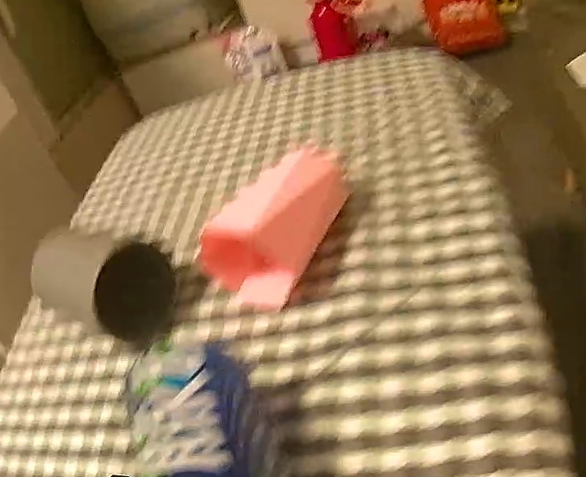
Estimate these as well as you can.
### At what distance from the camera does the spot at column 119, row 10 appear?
around 176.9 centimetres

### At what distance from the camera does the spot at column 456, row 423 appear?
around 21.2 centimetres

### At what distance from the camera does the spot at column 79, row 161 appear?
around 172.7 centimetres

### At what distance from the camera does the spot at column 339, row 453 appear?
around 22.2 centimetres

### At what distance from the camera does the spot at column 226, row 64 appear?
around 189.2 centimetres

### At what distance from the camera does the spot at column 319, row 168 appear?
around 32.4 centimetres

